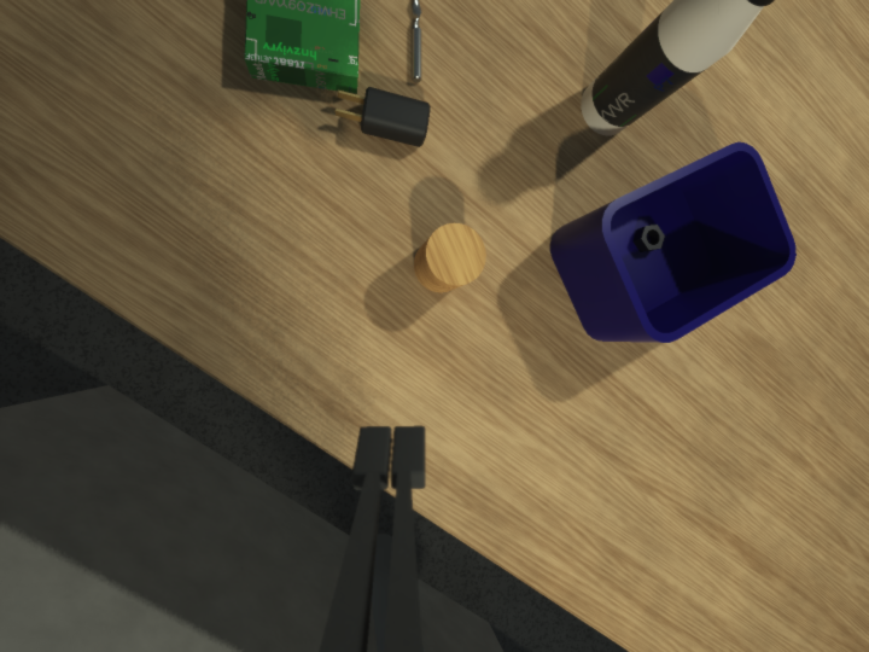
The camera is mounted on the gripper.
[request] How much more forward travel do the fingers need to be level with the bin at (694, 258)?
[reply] 225 mm
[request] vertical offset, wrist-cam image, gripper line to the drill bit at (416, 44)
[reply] up: 120 mm
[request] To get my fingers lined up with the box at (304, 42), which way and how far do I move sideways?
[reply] left: 64 mm
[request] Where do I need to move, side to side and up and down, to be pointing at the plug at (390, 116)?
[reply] left: 11 mm, then up: 77 mm
